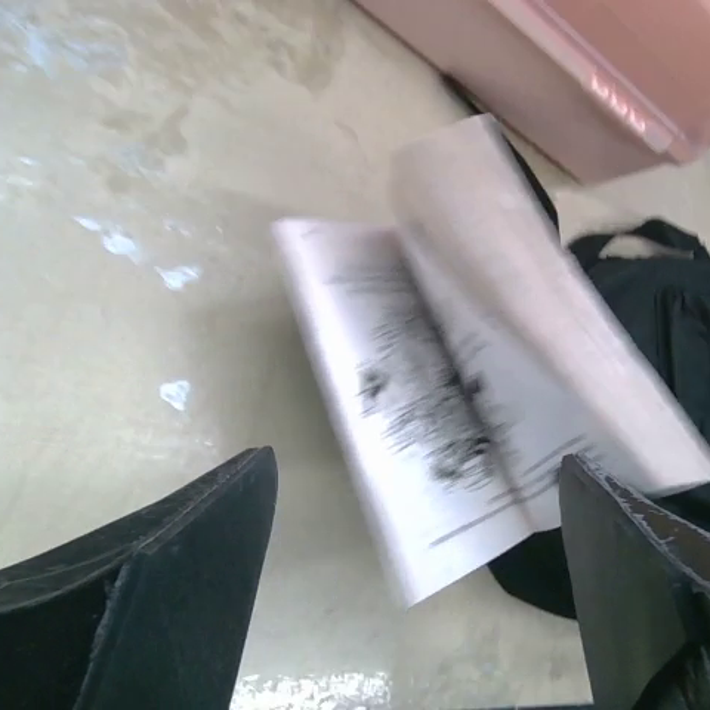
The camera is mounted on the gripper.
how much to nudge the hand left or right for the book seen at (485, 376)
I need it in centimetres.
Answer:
Roughly 2.5 centimetres right.
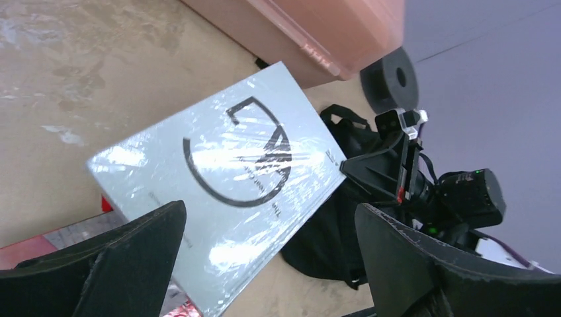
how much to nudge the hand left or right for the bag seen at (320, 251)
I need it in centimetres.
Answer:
Roughly 6.5 centimetres right.
